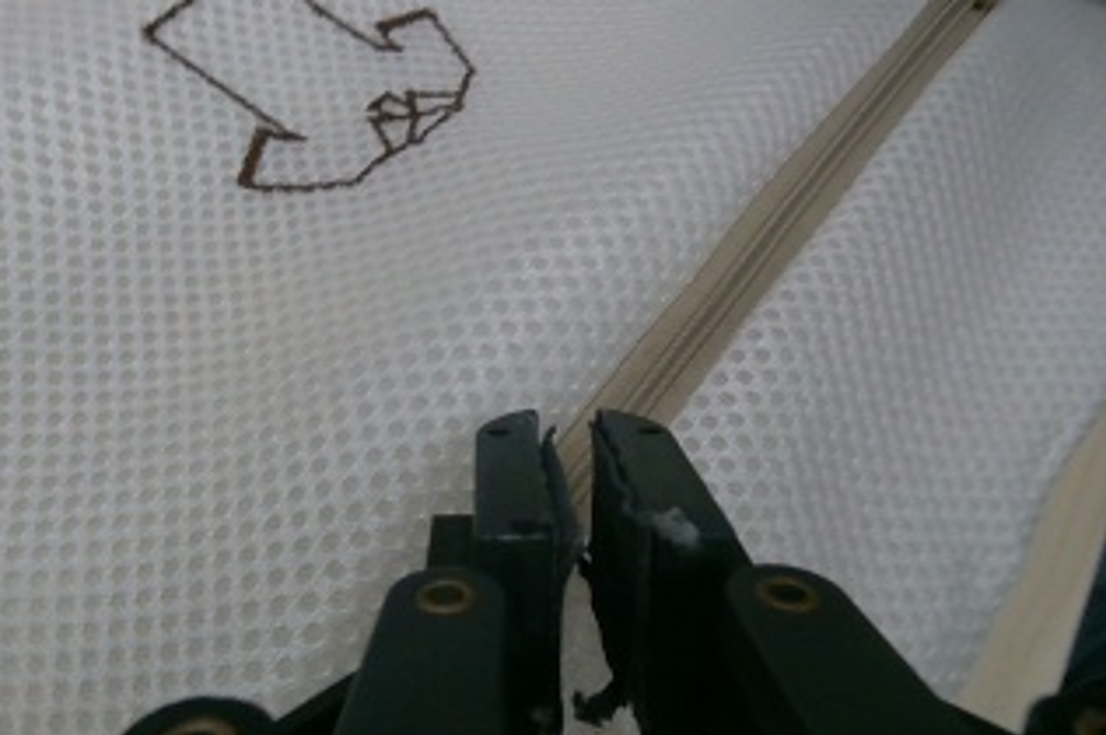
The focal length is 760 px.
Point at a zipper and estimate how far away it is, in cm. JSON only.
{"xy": [673, 355], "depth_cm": 12.7}
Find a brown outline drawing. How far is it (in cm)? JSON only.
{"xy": [397, 106], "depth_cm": 16.5}
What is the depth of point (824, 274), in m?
0.15
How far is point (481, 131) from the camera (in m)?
0.17
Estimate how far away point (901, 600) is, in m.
0.12
